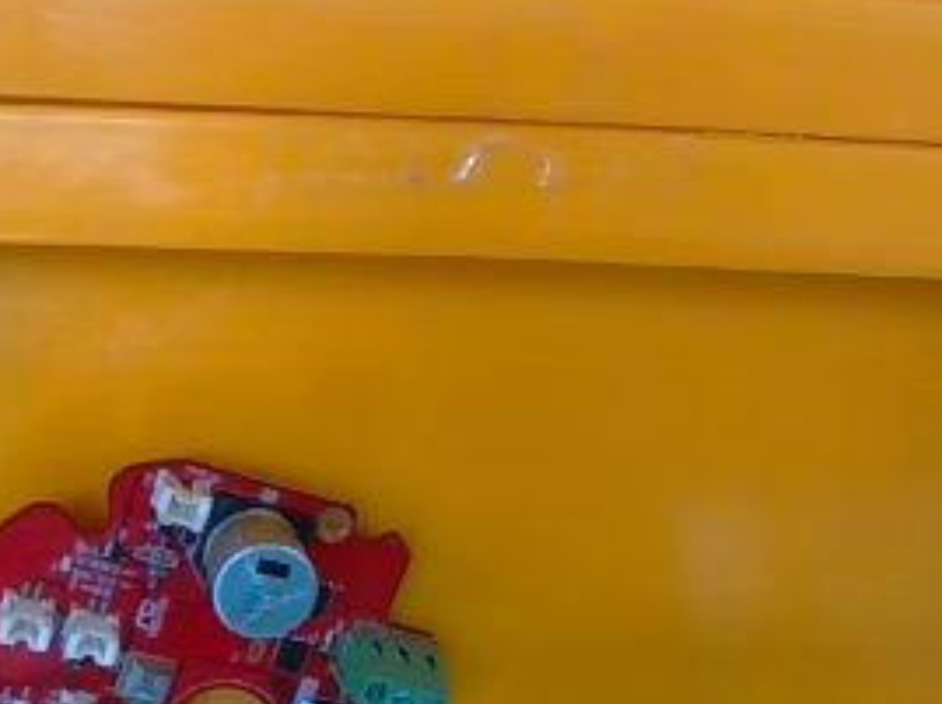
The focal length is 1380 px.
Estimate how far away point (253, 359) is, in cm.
22.1
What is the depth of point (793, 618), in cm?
24.5
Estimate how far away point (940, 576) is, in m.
0.24
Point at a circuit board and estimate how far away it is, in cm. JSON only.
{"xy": [47, 702], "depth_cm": 22.7}
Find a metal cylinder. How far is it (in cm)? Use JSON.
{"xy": [257, 576], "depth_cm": 20.8}
